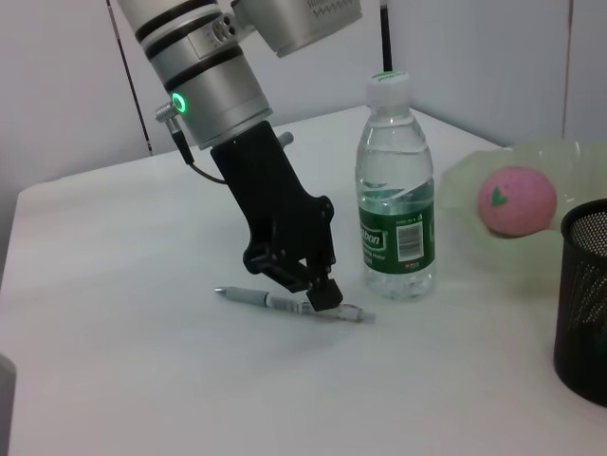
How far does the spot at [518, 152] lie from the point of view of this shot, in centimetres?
58.6
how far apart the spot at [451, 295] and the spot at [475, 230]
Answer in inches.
2.3
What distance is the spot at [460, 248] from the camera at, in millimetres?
534
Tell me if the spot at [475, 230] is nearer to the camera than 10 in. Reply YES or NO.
NO
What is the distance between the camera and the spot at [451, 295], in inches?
18.6
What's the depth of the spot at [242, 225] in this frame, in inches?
25.0
